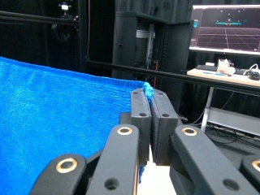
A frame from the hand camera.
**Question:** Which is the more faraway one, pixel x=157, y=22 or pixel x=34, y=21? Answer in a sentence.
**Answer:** Between pixel x=157, y=22 and pixel x=34, y=21, the object deeper in the scene is pixel x=157, y=22.

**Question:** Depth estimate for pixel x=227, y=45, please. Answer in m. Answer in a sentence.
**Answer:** Pixel x=227, y=45 lies at roughly 1.39m from the camera.

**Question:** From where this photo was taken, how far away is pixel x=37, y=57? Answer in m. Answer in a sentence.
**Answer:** The camera sees pixel x=37, y=57 at a depth of 1.29m.

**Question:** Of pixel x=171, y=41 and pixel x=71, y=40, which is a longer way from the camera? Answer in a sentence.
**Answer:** In terms of distance to the camera, between pixel x=171, y=41 and pixel x=71, y=40 the larger belongs to pixel x=171, y=41.

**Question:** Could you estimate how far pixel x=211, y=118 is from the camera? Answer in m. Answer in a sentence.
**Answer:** The distance between the camera and pixel x=211, y=118 comes out to 1.60m.

